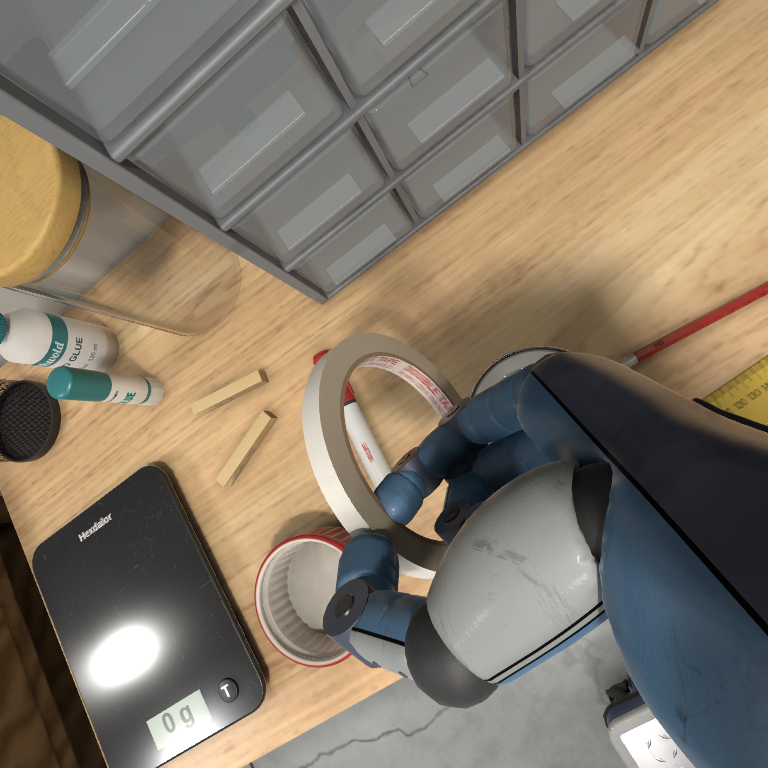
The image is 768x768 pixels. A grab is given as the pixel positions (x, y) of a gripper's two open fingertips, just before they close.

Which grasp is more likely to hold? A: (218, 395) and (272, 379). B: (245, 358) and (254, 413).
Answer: B

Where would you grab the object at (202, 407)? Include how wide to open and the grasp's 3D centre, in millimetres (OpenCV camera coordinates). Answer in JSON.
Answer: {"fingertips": [[226, 377], [238, 411]], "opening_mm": 33, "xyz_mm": [-132, 9, 427]}

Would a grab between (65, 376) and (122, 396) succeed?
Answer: Yes

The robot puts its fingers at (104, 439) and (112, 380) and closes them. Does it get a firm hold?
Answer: No

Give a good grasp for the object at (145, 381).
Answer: [[89, 415], [97, 357]]

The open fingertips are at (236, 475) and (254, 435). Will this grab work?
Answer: No

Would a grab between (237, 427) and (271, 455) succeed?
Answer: Yes

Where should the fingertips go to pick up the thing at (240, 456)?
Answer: [[236, 436], [263, 460]]

